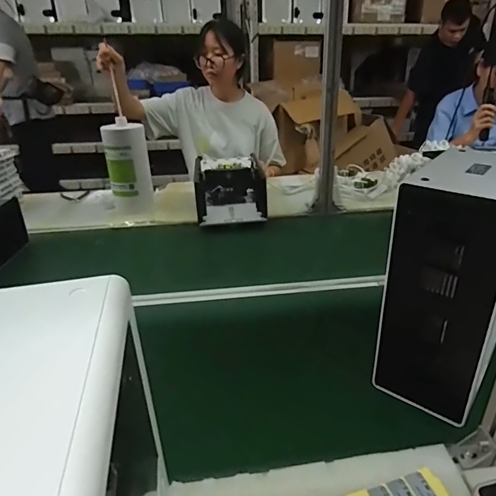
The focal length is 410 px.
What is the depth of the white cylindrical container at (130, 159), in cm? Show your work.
Opposite edges: (119, 116), (137, 213)
Actual span ~ 31.4 cm
Span in the image = sqrt((137 - 119)**2 + (213 - 116)**2) = 99 px
Depth = focal length * actual span / span in the image = 410 * 31.4 / 99 = 130.0 cm
